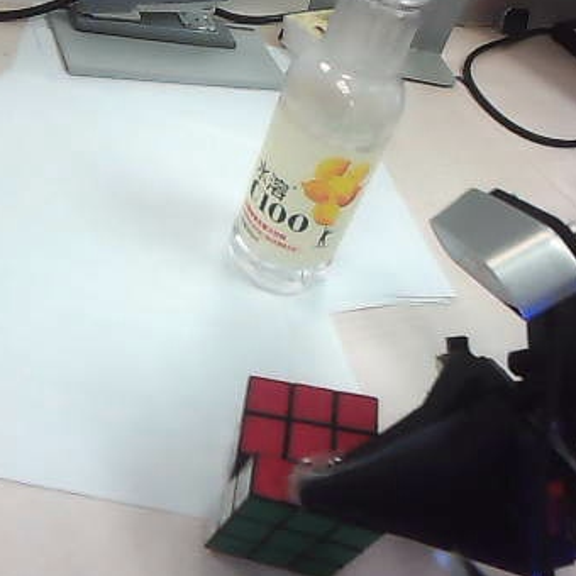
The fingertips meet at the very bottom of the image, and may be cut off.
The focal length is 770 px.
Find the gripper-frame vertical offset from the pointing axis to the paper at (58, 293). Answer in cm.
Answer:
down by 13.1 cm
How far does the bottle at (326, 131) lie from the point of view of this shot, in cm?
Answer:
37.9 cm
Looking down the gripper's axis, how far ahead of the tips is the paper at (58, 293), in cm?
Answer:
27.8 cm
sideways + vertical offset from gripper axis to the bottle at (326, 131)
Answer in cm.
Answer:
right by 3.1 cm / down by 4.8 cm
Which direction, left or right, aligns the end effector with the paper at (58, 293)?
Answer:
left
